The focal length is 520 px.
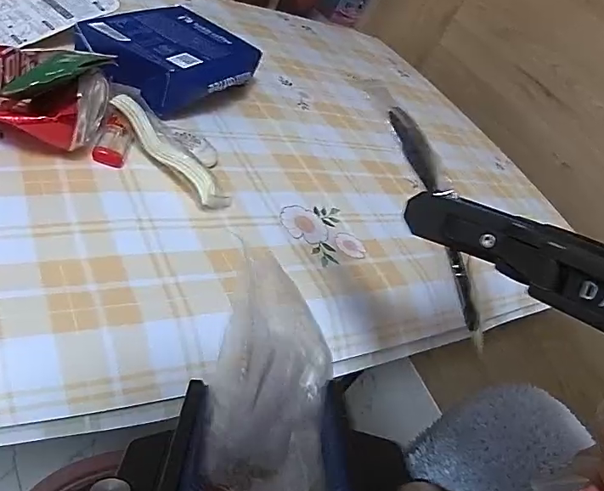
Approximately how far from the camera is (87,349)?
0.242m

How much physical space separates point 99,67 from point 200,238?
0.138 metres

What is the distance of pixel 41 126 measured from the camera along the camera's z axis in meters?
0.291

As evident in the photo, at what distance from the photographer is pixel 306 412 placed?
118 mm

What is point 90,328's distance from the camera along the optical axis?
0.817ft

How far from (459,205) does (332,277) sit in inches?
6.62

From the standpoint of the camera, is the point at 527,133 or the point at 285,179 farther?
the point at 527,133

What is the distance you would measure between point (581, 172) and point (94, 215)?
754 millimetres

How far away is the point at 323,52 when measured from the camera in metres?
0.723

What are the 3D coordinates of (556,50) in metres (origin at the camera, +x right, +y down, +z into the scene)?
(0.442, -0.335, 0.783)

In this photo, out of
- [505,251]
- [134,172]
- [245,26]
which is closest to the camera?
[505,251]

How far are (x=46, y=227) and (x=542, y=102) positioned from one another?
81.5 centimetres

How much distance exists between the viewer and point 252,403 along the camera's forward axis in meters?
0.115

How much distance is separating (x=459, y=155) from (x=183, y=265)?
45.9cm

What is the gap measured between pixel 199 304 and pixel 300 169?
0.193 meters

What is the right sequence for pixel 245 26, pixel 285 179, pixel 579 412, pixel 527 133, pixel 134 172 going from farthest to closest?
pixel 527 133 > pixel 579 412 > pixel 245 26 > pixel 285 179 > pixel 134 172

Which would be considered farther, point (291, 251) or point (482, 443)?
point (482, 443)

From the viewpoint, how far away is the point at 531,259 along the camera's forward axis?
171 millimetres

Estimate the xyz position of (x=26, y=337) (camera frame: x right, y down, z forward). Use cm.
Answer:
(-13.4, 4.5, 22.7)

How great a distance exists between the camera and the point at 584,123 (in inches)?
29.77

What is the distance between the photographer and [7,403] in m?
0.211

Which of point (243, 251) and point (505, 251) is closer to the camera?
point (505, 251)

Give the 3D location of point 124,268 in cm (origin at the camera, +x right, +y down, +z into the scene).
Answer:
(-10.2, 1.3, 28.8)
